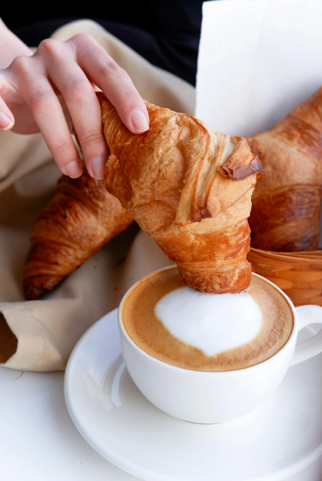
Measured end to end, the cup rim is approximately 3.9 in.
